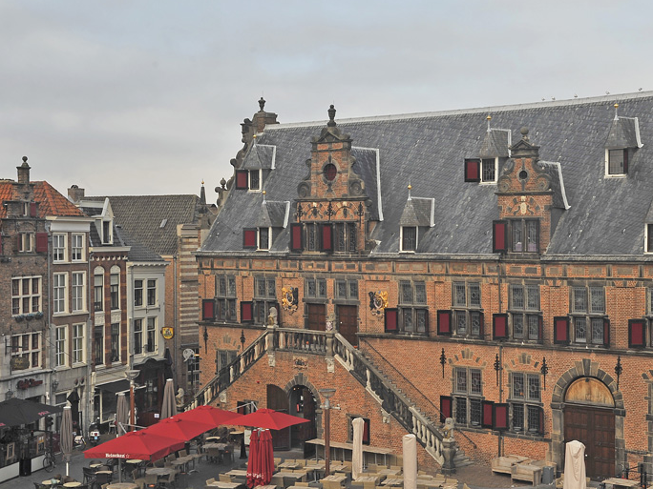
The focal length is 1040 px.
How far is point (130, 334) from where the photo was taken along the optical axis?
5610 cm

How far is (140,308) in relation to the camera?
5716 centimetres

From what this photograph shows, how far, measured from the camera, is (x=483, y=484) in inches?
1560

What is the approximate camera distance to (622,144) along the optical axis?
42.6 metres

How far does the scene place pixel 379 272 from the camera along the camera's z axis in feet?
155

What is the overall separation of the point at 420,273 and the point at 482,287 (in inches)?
128

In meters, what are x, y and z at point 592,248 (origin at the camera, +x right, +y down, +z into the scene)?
(10.47, 0.15, 40.77)

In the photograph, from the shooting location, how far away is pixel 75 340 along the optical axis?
171 ft

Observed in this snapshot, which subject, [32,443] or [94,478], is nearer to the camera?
[94,478]

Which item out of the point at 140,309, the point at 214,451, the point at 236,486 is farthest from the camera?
the point at 140,309

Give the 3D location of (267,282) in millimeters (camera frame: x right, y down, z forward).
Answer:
(-2890, 1887, 51612)

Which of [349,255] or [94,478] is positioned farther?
[349,255]

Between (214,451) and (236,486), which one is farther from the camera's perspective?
(214,451)

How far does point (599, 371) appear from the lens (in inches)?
1575

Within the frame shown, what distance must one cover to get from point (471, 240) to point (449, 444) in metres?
9.02

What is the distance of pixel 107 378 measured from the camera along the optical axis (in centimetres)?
5391

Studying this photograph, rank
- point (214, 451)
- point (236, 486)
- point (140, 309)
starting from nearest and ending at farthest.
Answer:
point (236, 486), point (214, 451), point (140, 309)

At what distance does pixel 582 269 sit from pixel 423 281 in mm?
7756

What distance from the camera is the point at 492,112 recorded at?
48844 mm

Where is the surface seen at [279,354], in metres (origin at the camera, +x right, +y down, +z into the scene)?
(-2.18, 5.08, 48.27)

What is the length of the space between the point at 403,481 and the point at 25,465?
54.6 feet

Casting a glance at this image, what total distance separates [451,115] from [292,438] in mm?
17266

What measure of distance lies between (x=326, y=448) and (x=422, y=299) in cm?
1013
